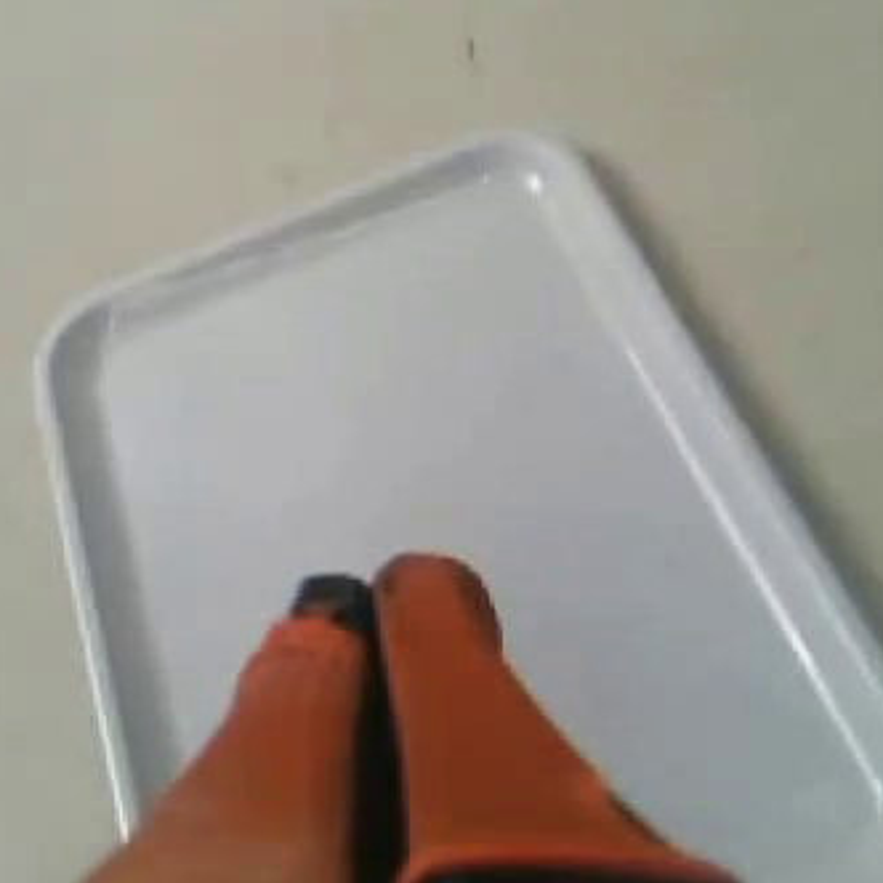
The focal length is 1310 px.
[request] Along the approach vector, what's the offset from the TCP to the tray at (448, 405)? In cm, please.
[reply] 26.9 cm
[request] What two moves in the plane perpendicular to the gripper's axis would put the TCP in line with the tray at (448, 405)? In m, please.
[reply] right: 0.028 m, then down: 0.094 m
